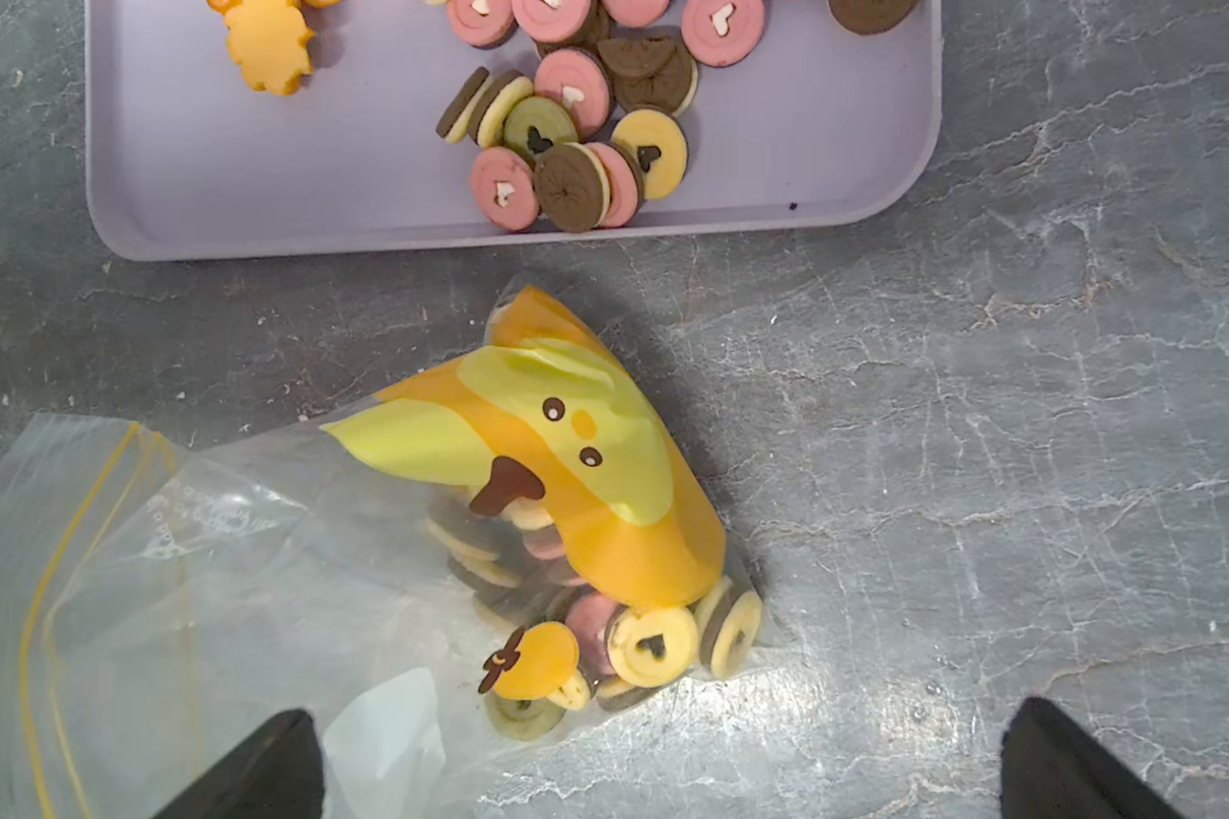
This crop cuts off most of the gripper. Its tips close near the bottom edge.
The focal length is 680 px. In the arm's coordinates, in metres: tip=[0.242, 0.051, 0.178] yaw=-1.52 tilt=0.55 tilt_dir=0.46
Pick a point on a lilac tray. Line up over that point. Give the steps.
Lilac tray: at (346, 198)
Spot straight below the gripper: (761, 534)
Gap right in the picture ~ -0.184 m
Gap up in the picture ~ 0.131 m
Picture right, in the arm's axes = (cos(yaw), sin(yaw)) = (cos(-1.52), sin(-1.52)) = (0.051, -0.999)
Picture up, in the arm's axes = (-sin(yaw), cos(yaw)) = (0.999, 0.051)
Move = gap right * picture right + gap up * picture up = -0.184 * (0.051, -0.999) + 0.131 * (0.999, 0.051) = (0.121, 0.190) m
Goal = tip + move = (0.242, 0.051) + (0.121, 0.190) = (0.363, 0.241) m
Length of the move = sqrt(0.121**2 + 0.190**2) = 0.225 m
Already lined up (within 0.02 m)? 0.225 >= 0.02, so no
